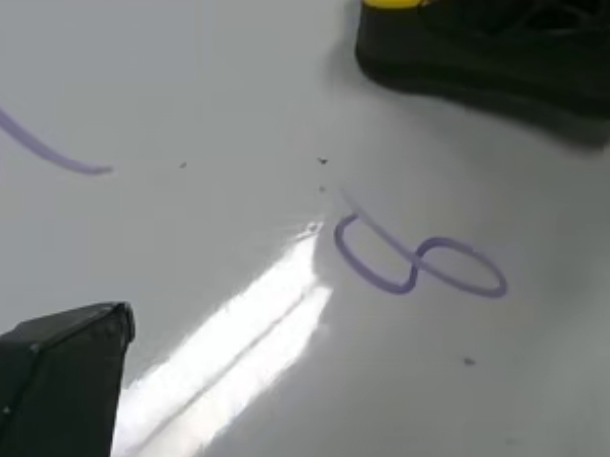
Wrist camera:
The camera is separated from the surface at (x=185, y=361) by 15.6 centimetres.
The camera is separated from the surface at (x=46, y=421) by 7.5 centimetres.
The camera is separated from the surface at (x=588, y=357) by 18.6 centimetres.
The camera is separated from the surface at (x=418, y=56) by 19.5 centimetres.
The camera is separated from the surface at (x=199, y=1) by 19.6 centimetres.
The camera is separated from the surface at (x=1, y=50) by 17.3 centimetres.
